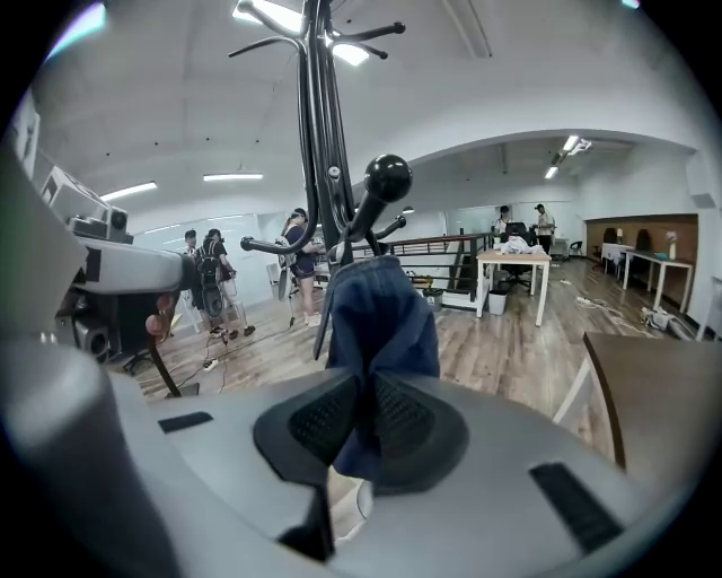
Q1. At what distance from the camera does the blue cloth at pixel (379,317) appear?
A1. 10.1 cm

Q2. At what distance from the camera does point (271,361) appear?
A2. 165.1 cm

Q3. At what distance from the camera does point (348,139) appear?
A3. 263.5 cm

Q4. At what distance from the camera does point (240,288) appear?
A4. 401.9 cm

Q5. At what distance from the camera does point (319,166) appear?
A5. 15.5 cm

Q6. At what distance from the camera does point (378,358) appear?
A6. 9.9 cm

